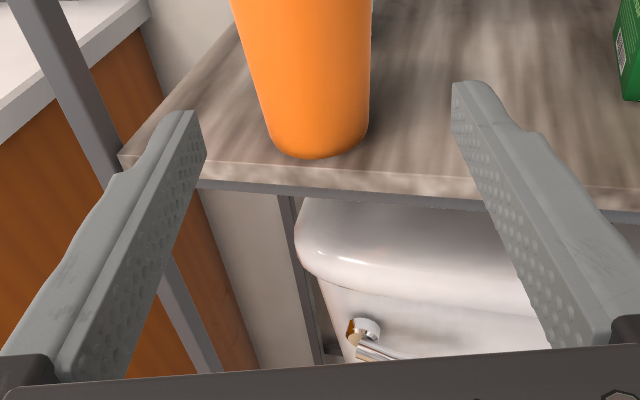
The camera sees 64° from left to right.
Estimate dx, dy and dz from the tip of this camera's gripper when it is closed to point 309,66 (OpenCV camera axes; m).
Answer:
(-0.006, -0.033, 0.061)

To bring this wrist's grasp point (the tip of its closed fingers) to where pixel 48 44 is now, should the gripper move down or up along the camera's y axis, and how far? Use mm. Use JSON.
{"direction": "up", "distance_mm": 48}

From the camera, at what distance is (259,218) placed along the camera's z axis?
713mm

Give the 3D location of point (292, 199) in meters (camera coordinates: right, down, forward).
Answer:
(-0.033, -0.001, 0.619)

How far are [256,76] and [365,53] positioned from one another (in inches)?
2.10

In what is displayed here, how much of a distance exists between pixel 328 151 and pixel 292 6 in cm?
7.9

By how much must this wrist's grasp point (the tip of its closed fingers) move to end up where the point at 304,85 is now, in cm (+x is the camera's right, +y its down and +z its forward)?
(-0.9, -2.6, 6.8)

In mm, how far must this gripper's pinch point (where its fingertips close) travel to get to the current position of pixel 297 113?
83

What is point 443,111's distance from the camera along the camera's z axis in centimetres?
28.8

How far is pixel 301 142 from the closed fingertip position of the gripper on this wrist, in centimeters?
9.4

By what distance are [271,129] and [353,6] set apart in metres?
0.08

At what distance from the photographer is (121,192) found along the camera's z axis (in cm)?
12.4

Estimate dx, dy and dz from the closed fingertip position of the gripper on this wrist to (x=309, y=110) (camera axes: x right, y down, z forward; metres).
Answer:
(-0.007, -0.017, 0.078)

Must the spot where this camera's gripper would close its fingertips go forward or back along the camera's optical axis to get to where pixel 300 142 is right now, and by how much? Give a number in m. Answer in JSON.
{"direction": "forward", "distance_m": 0.093}

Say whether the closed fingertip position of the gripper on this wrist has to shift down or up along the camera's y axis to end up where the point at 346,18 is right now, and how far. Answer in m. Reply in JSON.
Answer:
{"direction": "up", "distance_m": 0.052}

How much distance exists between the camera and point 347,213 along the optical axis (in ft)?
1.37

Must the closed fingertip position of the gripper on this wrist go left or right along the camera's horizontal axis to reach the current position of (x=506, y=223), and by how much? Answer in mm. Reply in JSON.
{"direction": "right", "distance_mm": 41}

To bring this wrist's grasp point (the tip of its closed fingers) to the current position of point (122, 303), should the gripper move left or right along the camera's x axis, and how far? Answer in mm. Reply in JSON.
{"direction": "left", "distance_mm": 41}

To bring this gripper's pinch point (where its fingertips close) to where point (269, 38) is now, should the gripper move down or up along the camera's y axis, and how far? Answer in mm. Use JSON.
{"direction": "up", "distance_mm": 44}

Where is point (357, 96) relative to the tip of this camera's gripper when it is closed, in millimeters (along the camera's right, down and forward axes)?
(17, -25, 84)
